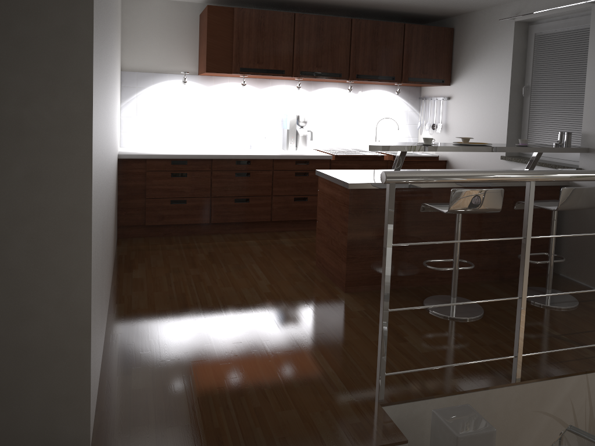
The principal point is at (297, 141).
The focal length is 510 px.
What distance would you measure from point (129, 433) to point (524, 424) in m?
1.89

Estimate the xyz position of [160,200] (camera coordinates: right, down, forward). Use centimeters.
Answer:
(-130, 55, 482)

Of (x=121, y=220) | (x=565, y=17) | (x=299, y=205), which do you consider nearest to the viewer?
(x=565, y=17)

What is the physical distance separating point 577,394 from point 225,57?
12.4 ft

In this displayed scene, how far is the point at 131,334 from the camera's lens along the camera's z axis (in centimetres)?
285

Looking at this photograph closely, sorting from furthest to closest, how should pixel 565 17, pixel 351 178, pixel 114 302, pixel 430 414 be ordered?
pixel 565 17 > pixel 351 178 > pixel 114 302 > pixel 430 414

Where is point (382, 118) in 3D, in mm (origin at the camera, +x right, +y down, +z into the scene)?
(971, -263, 5844)

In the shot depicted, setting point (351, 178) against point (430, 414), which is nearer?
point (430, 414)

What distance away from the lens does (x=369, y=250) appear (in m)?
3.64

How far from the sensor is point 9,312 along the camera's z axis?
5.85 feet

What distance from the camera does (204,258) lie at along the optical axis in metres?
4.26

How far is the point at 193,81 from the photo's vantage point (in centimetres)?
544

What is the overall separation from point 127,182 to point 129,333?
6.87 ft

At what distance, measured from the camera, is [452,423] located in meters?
2.11

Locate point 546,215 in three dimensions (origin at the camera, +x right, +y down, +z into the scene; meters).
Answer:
(2.00, 0.60, 4.10)

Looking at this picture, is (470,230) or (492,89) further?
(492,89)

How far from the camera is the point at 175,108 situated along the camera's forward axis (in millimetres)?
5401

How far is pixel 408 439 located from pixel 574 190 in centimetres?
196

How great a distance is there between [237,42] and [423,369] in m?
3.46

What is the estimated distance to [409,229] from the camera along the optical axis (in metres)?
3.72

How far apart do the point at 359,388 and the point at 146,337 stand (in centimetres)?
121

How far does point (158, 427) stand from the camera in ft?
6.76

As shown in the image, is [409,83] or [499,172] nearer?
[499,172]
